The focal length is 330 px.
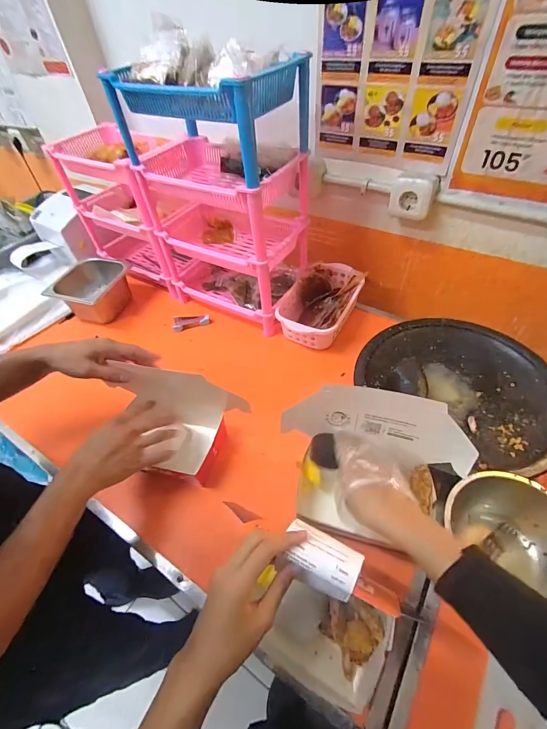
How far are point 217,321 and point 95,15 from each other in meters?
0.776

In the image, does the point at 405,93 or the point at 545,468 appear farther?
the point at 405,93

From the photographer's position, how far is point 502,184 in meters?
0.602

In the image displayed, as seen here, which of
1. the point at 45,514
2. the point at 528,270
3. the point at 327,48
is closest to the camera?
the point at 45,514

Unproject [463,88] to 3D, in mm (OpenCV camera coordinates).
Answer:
(313, -456, 542)

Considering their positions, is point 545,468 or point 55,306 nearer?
point 545,468

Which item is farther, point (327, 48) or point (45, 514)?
point (327, 48)

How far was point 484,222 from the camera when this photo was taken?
667 millimetres

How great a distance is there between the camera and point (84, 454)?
1.487 ft

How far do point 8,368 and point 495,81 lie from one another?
2.893 feet

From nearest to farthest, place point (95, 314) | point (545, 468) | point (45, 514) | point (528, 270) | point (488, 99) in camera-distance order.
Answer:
point (45, 514)
point (545, 468)
point (488, 99)
point (528, 270)
point (95, 314)

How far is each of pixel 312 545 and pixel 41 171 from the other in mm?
1669

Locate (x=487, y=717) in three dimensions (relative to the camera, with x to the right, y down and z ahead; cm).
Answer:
(23.5, 38.8, 36.1)

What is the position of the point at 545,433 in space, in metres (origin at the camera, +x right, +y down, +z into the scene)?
(0.434, 0.111, 0.525)

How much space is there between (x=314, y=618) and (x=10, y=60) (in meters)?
1.439

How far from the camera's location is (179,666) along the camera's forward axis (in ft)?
0.952

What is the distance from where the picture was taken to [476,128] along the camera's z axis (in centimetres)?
57.0

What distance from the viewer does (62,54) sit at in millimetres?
794

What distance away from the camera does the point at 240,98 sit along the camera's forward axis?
438mm

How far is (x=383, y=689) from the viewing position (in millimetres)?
383

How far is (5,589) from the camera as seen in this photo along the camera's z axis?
341 millimetres

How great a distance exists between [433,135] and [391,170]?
0.093 metres
